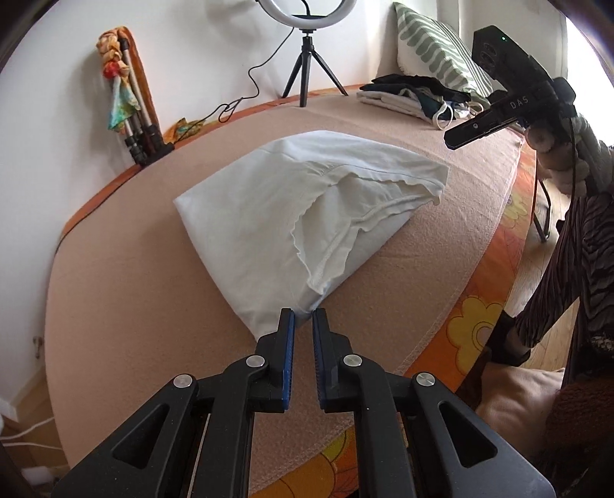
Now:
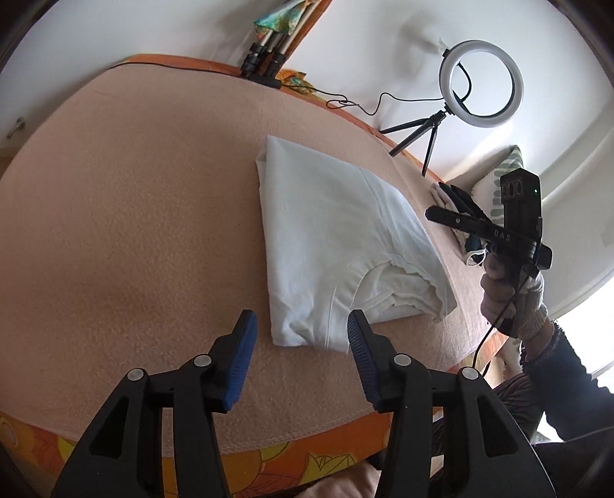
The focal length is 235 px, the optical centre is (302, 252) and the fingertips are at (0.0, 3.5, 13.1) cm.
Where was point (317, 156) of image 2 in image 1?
[217, 176]
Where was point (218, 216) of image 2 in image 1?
[179, 289]
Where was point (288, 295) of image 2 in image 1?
[245, 301]
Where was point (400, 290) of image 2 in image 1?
[362, 213]
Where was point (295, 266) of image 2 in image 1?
[238, 273]
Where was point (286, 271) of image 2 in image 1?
[233, 285]
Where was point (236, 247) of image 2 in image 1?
[202, 302]
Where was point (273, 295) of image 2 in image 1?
[238, 312]
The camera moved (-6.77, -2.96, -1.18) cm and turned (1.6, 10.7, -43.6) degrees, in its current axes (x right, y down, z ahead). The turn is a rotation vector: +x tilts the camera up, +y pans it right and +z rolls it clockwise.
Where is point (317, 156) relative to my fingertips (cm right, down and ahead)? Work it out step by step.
Same point in image 1: (217, 176)
Lens distortion: small
Without the rotation = (217, 176) rotated by (-1.6, -10.7, 43.6) degrees = (249, 123)
Shift in x = 249 - 317 = -68 px
Pixels from centre = 249 - 302 = -53 px
Depth = (focal length * move right - pixels from centre * move ahead) / shift = (235 * (-6.77) - (-53) * (-1.18)) / (-68) = (-1590.95 - 62.54) / (-68) = -1653.49 / (-68) = 24.3 cm
Right of the camera ~ 1.7 cm
Down from the camera ~ -10.5 cm
Offset = (right, down, depth) - fingertips = (1.7, -10.5, 24.3) - (0.0, 3.5, 13.1) = (1.7, -14.0, 11.2) cm
Between the fingers? no
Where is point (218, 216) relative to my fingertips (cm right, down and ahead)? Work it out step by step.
Same point in image 1: (179, 289)
Lens distortion: too large to triangulate
Depth ~ 17.7 cm
Right of the camera ~ -6.6 cm
Down from the camera ~ -2.9 cm
Offset = (right, down, depth) - fingertips = (-6.6, -2.9, 17.7) - (0.0, 3.5, 13.1) = (-6.6, -6.4, 4.6) cm
Between the fingers? no
